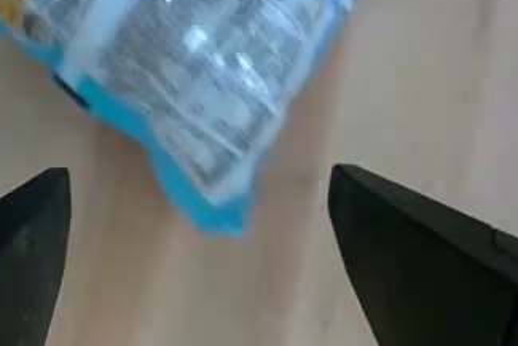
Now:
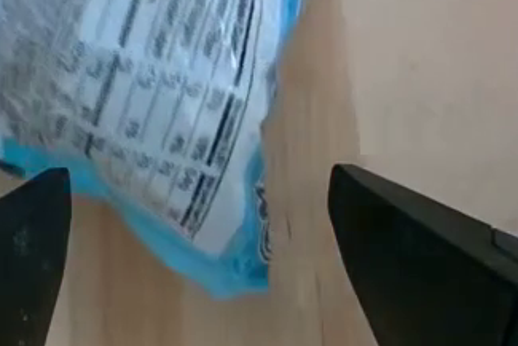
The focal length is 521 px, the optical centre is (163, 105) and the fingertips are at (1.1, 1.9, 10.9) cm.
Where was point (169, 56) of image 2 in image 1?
[240, 71]
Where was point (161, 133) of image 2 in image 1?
[215, 117]
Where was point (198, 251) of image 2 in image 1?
[204, 200]
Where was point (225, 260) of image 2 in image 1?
[221, 212]
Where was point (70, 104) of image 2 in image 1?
[163, 81]
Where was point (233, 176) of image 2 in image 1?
[248, 159]
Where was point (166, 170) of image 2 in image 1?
[208, 143]
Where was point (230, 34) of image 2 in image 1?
[281, 68]
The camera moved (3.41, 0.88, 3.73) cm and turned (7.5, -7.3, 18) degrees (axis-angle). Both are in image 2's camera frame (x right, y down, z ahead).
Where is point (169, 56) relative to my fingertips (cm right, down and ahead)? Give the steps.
In image 1: (240, 71)
Lens distortion: small
Corrected for the turn = (240, 71) rotated by (-7.5, 7.3, -18) degrees = (304, 105)
Disparity in x = 304 - 169 = 135 px
Pixels from centre = 304 - 163 = 141 px
Depth = (focal length × move right - pixels from centre × move ahead) / disparity = (521 × 3.41 - 141 × 3.73) / 135 = (1776.61 - 525.93) / 135 = 1250.68 / 135 = 9.3 cm
Right of the camera = (x - centre x) × depth / focal length = (169 - 163) × 9.3 / 521 = 0.1 cm
Down from the camera = (y - centre y) × depth / focal length = (56 - 105) × 9.3 / 521 = -0.9 cm
From the fingertips = (right, down, depth) - fingertips = (0.1, -0.9, 9.3) - (1.1, 1.9, 10.9) = (-1.0, -2.8, -1.6) cm
Between the fingers? no
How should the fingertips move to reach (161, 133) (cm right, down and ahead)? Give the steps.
In image 1: (215, 117)
Lens distortion: small
Corrected for the turn = (215, 117) rotated by (-7.5, 7.3, -18) degrees = (295, 158)
Disparity in x = 295 - 161 = 134 px
Pixels from centre = 295 - 163 = 132 px
Depth = (focal length × move right - pixels from centre × move ahead) / disparity = (521 × 3.41 - 132 × 3.73) / 134 = (1776.61 - 492.36) / 134 = 1284.25 / 134 = 9.6 cm
Right of the camera = (x - centre x) × depth / focal length = (161 - 163) × 9.6 / 521 = 0.0 cm
Down from the camera = (y - centre y) × depth / focal length = (133 - 105) × 9.6 / 521 = 0.5 cm
From the fingertips = (right, down, depth) - fingertips = (0.0, 0.5, 9.6) - (1.1, 1.9, 10.9) = (-1.1, -1.4, -1.3) cm
Between the fingers? maybe
